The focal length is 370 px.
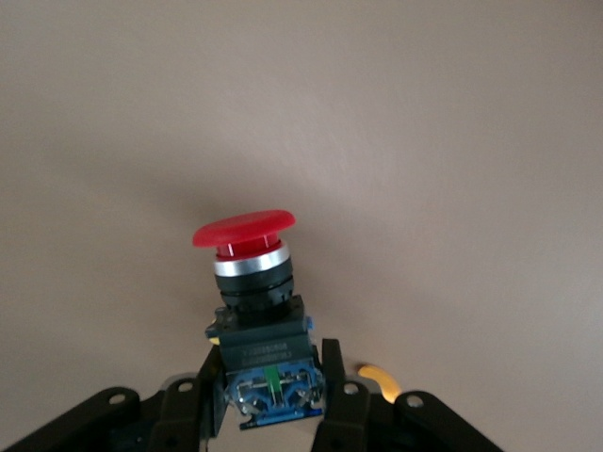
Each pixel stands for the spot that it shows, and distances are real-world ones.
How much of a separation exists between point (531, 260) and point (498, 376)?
0.367 ft

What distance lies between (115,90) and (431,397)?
28.2cm

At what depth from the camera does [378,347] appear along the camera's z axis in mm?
320

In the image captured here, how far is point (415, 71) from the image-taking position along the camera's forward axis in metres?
0.277

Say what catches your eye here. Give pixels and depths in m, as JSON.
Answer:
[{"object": "cap", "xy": [244, 230], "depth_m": 0.137}]

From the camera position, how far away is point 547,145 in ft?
0.966

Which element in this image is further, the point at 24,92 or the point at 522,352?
the point at 522,352

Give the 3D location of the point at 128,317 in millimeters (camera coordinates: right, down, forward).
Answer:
(-145, 75, 300)

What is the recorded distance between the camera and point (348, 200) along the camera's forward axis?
11.55 inches

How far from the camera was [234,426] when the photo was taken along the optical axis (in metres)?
0.326

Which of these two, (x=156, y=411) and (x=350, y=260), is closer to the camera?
(x=156, y=411)

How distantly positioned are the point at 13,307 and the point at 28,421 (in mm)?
104

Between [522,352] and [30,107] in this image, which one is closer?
[30,107]

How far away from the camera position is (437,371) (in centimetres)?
32.8

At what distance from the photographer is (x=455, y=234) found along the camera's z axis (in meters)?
0.304

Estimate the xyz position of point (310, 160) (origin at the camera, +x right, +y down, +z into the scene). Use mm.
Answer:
(5, -52, 285)

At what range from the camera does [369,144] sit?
0.938 feet

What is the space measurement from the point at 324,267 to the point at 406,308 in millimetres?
81
